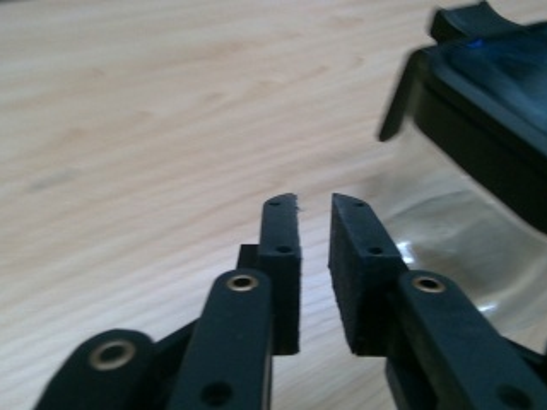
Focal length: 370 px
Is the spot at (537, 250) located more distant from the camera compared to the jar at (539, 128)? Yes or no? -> Yes.
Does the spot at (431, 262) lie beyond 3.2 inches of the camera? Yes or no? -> Yes.
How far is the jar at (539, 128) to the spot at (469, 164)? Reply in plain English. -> roughly 0.7 inches
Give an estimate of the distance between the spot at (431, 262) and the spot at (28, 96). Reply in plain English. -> About 10.6 inches, straight-line.
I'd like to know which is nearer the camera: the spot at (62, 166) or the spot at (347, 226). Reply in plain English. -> The spot at (347, 226) is closest.
